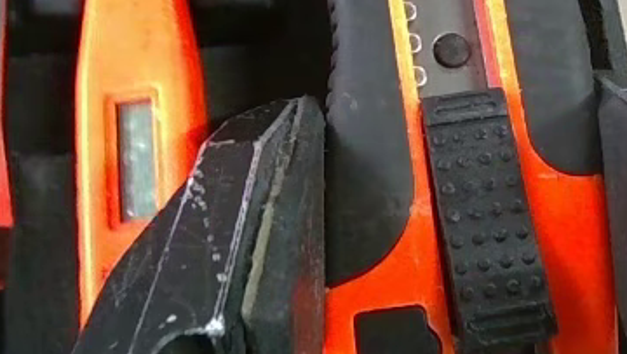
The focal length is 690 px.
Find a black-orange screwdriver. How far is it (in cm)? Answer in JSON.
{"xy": [140, 77], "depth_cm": 9.4}
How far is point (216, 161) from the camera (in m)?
0.080
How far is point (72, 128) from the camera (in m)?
0.098
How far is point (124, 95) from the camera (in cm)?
9.2
